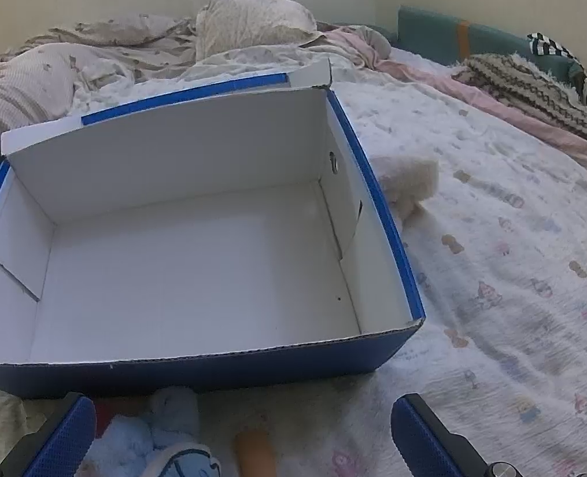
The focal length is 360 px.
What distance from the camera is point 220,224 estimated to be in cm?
36.3

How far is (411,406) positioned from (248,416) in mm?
182

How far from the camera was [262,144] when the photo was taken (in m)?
0.347

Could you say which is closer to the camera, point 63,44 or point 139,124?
point 139,124

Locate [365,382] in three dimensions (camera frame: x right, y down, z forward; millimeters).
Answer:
(59, 111, 262)

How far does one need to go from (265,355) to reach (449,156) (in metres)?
0.506

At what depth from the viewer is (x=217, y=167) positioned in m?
0.360

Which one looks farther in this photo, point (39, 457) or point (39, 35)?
point (39, 35)

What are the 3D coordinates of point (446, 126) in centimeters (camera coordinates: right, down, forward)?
(31.7, -23.7, 66.3)

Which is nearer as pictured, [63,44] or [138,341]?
[138,341]

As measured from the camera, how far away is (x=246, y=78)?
0.519m

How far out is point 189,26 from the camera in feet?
4.282

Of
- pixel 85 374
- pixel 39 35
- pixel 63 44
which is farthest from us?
pixel 39 35

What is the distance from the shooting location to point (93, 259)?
13.28 inches

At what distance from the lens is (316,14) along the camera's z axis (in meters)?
1.576

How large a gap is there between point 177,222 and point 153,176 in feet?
0.184

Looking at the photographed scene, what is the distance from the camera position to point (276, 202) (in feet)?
1.247

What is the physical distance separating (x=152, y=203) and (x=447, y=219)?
1.127 feet

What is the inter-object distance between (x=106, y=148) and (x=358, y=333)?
29.3cm

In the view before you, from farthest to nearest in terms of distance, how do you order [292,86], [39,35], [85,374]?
[39,35]
[292,86]
[85,374]

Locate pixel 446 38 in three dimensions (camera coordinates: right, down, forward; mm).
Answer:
(607, -789, 1130)

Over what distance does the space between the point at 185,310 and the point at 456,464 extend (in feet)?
0.901

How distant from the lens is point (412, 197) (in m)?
0.387
